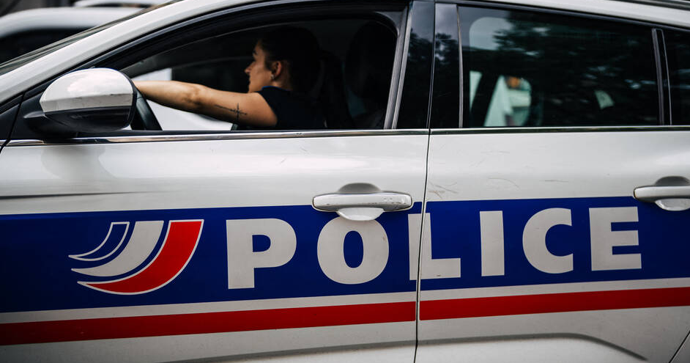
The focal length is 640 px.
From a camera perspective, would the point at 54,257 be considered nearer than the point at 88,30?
Yes

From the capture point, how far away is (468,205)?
1.71 m

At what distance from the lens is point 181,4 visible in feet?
6.08

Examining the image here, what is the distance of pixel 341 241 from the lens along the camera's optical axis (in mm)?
1691

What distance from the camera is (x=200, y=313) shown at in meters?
1.69

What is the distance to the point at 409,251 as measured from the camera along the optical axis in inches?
66.7

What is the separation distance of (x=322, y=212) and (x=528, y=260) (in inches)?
22.7

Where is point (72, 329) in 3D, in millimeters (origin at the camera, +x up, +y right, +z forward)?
(-382, -701, 1678)

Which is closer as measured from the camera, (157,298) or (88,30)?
(157,298)

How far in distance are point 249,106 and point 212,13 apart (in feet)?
1.22

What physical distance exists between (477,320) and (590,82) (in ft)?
2.92

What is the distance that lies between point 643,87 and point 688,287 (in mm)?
618

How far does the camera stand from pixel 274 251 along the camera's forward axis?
1.68 metres

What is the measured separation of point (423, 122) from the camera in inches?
71.3

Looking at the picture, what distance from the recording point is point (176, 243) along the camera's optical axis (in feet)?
5.50

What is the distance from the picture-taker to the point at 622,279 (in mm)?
1729

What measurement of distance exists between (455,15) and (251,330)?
42.6 inches

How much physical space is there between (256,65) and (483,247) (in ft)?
3.82

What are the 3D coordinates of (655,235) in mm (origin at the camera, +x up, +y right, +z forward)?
(-151, 865, 1724)

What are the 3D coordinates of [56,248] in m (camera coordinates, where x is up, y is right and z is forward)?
(-0.17, -0.74, 1.67)
